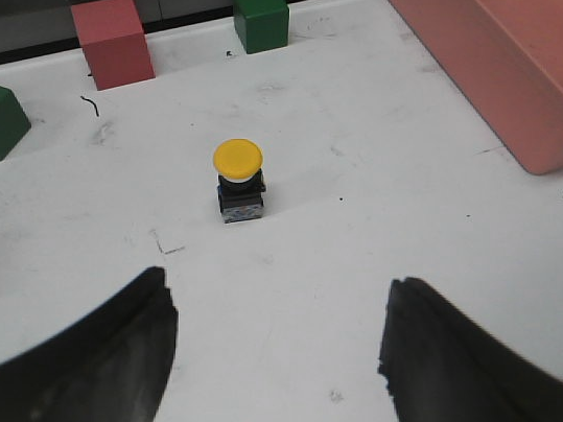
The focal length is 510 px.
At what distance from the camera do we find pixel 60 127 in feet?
1.640

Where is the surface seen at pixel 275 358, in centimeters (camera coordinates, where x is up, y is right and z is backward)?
(-11.0, -0.5, -38.9)

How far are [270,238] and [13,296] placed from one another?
207mm

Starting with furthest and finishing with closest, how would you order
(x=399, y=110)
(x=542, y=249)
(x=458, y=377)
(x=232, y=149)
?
(x=399, y=110)
(x=542, y=249)
(x=232, y=149)
(x=458, y=377)

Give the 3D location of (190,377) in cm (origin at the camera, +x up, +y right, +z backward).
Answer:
(-12.1, -6.6, -38.1)

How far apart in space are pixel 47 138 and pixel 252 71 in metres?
0.214

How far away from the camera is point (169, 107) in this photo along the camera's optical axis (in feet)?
1.697

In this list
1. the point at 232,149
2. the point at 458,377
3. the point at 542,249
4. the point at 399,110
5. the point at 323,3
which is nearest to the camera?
the point at 458,377

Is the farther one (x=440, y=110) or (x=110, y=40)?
(x=440, y=110)

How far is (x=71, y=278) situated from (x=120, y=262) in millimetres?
39

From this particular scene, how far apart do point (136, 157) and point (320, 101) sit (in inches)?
7.57

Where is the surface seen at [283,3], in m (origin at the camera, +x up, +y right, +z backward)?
(0.216, 0.002, -0.528)

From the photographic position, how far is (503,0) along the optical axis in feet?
2.012

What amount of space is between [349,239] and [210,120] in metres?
0.186

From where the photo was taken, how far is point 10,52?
0.546 m

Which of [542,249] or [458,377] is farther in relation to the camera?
[542,249]

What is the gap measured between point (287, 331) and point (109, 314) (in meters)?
0.320

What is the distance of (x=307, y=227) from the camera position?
0.449m

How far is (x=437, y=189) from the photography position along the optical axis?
0.473 m

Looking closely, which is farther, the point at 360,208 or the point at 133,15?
the point at 133,15

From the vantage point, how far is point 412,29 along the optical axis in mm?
582

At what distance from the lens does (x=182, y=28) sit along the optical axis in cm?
57.7

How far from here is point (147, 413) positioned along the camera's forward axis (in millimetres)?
103
